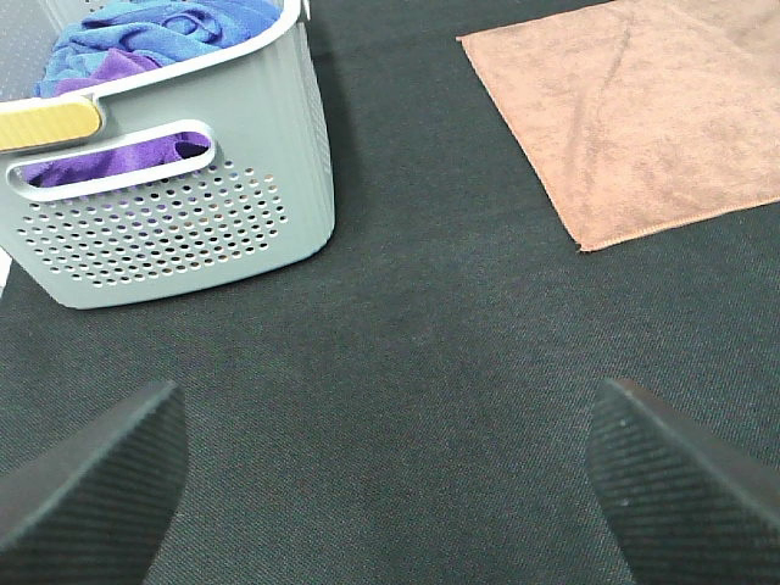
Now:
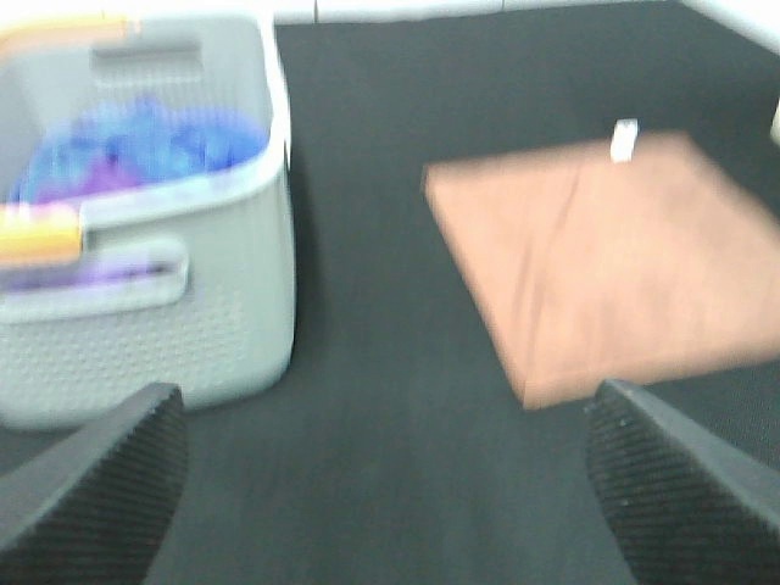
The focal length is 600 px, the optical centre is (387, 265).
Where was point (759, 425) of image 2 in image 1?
out of view
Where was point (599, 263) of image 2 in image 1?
[660, 101]
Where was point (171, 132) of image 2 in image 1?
[181, 8]
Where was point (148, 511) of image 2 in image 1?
on the gripper
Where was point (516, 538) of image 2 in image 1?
[580, 384]
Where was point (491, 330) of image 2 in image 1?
[543, 185]
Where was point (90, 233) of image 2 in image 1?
[102, 100]
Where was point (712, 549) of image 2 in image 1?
on the gripper
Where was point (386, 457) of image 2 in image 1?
[441, 319]
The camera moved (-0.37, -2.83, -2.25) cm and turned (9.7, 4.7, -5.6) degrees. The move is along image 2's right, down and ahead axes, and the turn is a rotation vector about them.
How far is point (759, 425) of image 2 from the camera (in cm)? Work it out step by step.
Same point in image 1: out of view, so can't triangulate
Estimated depth ≈ 47.0 cm
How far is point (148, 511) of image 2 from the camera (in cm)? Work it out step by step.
Same point in image 1: it moves with the camera, so can't triangulate
Estimated depth ≈ 10.3 cm
